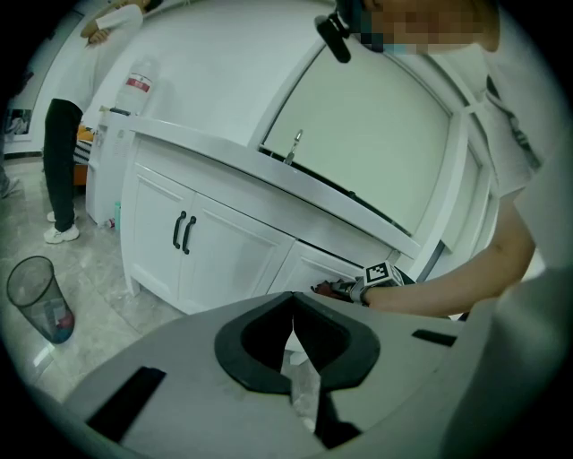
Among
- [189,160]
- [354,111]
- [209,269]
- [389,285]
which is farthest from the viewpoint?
[354,111]

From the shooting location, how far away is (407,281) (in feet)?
1.365

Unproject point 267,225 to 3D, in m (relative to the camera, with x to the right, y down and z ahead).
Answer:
(-0.053, -0.004, 0.331)

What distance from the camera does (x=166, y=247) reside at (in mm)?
346

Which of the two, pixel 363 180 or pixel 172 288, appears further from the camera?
pixel 363 180

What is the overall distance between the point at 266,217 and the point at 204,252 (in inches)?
8.33

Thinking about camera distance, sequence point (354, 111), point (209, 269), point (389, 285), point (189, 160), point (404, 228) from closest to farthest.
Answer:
point (389, 285) < point (189, 160) < point (209, 269) < point (354, 111) < point (404, 228)

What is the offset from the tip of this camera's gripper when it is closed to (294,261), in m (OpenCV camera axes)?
(0.007, 0.038, 0.247)

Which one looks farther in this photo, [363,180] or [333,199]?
[363,180]

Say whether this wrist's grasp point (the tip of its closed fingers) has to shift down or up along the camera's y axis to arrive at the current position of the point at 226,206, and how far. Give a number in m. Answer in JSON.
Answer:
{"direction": "up", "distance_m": 0.105}

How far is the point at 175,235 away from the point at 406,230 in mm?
1527

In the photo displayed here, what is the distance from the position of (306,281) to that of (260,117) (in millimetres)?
858

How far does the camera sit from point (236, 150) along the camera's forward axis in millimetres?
249

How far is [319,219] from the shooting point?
32.5cm

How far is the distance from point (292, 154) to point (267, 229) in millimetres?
422

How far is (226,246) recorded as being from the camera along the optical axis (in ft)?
1.129

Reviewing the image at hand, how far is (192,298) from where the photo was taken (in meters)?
0.398

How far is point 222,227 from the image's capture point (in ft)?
1.084

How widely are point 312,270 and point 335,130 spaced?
0.947 meters

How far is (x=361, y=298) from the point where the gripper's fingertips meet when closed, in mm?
244

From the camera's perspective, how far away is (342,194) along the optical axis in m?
0.276

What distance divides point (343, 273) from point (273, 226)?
0.805 feet

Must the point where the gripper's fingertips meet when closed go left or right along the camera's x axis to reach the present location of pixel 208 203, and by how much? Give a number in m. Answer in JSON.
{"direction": "left", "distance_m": 0.213}

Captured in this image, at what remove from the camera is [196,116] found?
1.598 feet

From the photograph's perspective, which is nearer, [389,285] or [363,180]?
[389,285]

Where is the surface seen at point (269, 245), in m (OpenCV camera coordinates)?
(-0.048, 0.046, 0.344)

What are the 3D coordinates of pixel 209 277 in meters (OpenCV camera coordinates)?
(-0.243, 0.156, 0.371)
